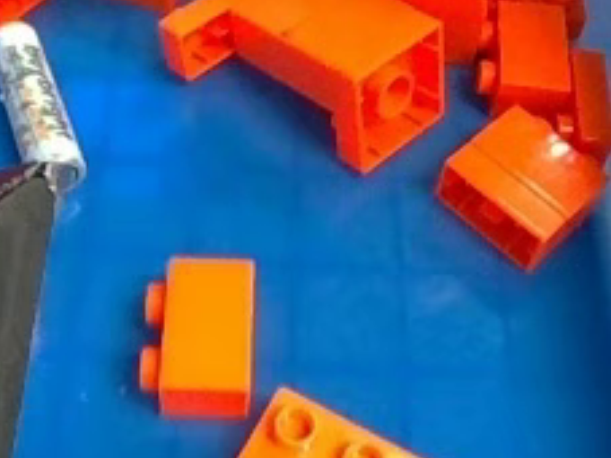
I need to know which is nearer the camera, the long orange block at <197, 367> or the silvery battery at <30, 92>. The long orange block
